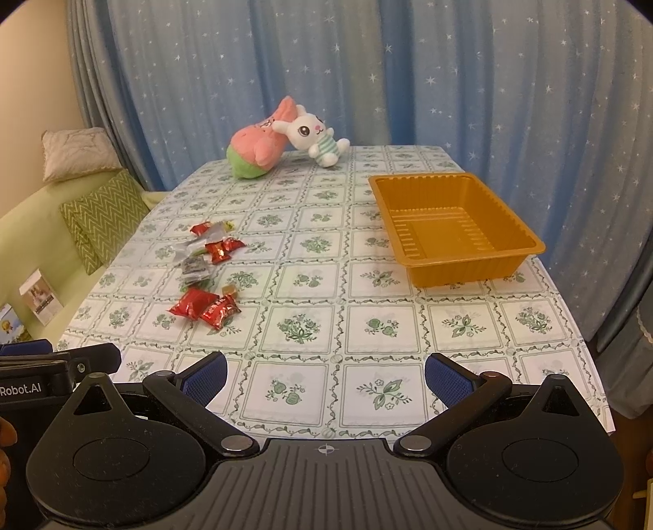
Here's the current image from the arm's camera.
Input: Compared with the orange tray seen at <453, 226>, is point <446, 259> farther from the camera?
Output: no
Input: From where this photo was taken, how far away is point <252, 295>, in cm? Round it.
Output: around 41cm
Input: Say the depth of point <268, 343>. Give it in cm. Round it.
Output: around 35cm
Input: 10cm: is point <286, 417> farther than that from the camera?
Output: yes
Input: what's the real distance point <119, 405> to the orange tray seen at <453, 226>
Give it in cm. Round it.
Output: around 53cm
